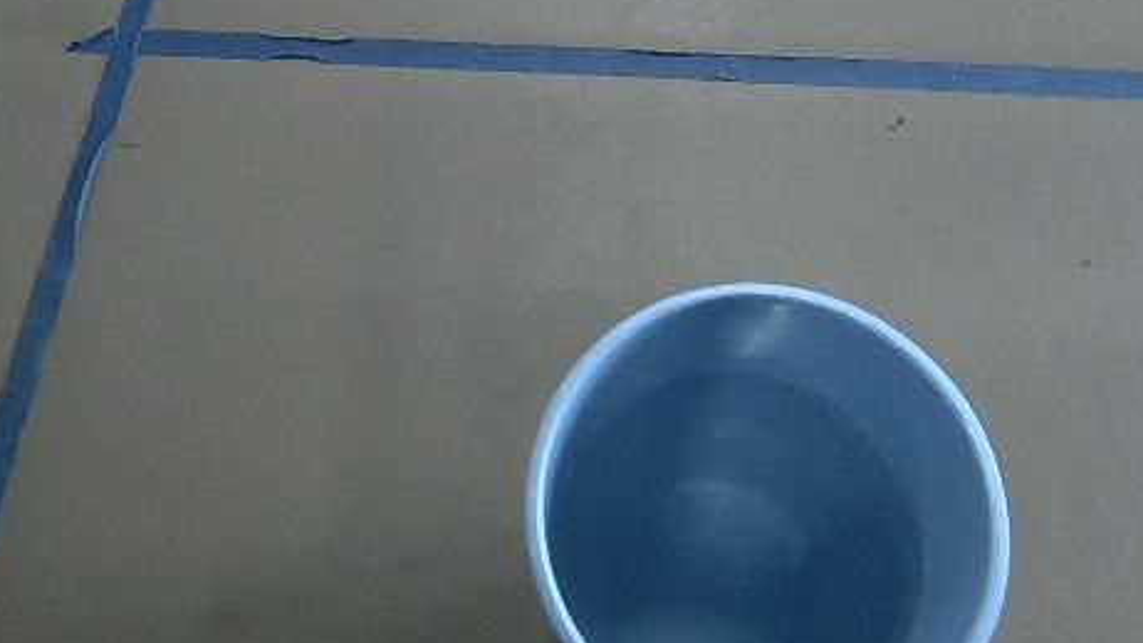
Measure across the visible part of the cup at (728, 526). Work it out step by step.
Physical size ~ 7.8 cm
Endpoints: (528, 526), (1008, 526)
Size in pixels = 1008 - 528 = 480 px
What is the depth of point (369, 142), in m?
0.345
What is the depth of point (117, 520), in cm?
29.4
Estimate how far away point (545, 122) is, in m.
0.347
